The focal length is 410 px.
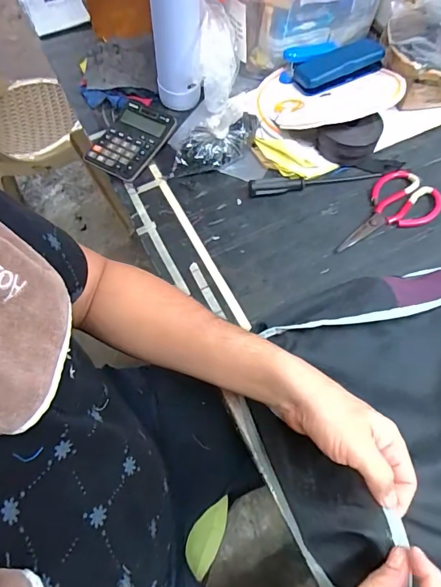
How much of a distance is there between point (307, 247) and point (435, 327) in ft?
0.67

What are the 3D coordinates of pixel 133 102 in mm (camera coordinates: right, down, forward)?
(-159, -347, 745)

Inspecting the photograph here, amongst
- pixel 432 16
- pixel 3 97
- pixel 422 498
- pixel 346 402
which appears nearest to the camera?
pixel 346 402

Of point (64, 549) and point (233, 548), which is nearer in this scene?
point (64, 549)

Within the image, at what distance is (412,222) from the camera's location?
2.031 ft

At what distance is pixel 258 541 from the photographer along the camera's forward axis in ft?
3.54

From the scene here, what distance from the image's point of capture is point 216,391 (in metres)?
0.58

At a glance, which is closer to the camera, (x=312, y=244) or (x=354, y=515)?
(x=354, y=515)

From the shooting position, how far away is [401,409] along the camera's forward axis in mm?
450

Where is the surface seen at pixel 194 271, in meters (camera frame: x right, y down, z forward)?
(-0.038, -0.033, 0.602)

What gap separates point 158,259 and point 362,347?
313 mm

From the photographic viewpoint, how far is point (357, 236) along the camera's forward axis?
610 millimetres

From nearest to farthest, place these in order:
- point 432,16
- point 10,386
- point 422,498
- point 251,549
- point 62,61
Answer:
point 10,386, point 422,498, point 432,16, point 62,61, point 251,549

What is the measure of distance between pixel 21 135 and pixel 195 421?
117.2cm

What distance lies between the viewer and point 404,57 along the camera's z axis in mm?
677

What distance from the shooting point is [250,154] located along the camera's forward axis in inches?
27.11

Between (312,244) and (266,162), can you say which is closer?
(312,244)

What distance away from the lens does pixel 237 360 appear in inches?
15.33

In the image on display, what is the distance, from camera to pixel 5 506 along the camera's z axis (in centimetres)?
26.8

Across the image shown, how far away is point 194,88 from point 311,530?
669mm

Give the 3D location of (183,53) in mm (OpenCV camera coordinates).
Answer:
(-60, -385, 655)

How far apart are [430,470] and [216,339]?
255mm

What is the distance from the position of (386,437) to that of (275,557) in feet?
2.90
